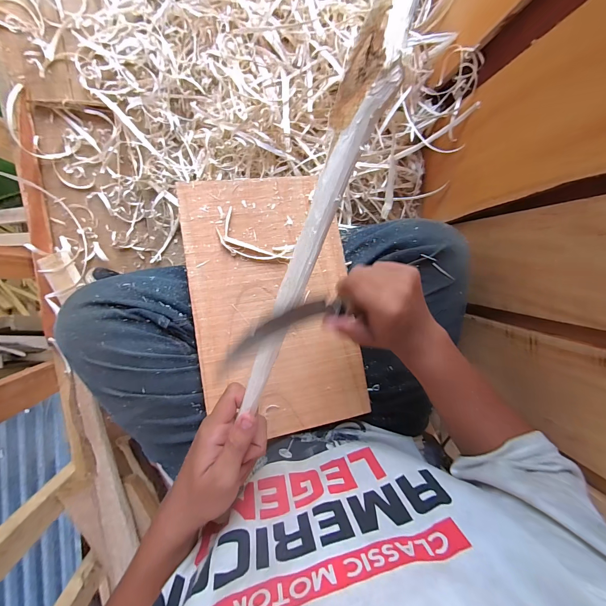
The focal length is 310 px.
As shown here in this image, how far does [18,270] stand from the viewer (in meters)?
0.503

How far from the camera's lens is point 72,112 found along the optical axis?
20.10 inches

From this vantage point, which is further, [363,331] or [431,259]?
[431,259]

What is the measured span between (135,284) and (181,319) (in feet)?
0.224

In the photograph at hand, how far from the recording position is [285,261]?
40.4cm

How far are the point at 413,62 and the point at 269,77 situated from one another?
0.234 m

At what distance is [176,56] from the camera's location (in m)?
0.506

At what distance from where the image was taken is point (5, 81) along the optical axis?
493 mm

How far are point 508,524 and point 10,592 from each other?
74.86 inches

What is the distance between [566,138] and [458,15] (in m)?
0.288

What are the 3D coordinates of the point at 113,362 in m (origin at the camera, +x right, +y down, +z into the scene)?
(-0.215, 0.068, 0.354)

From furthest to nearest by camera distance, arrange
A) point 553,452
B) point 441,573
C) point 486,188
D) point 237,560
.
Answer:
point 486,188, point 553,452, point 237,560, point 441,573

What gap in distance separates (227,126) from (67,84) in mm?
272

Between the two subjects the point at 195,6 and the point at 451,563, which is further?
the point at 195,6

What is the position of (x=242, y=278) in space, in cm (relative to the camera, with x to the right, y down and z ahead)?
(-7.6, -3.1, 39.2)

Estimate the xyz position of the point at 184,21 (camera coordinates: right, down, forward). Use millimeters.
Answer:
(-192, -455, 506)

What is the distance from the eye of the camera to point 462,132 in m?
0.476

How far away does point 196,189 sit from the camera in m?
0.389

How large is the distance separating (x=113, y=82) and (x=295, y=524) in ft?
2.209

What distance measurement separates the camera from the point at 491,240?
43.3 cm

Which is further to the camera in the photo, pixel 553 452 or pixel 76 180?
pixel 76 180

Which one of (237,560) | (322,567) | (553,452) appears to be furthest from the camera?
(553,452)

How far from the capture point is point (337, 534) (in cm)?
27.0
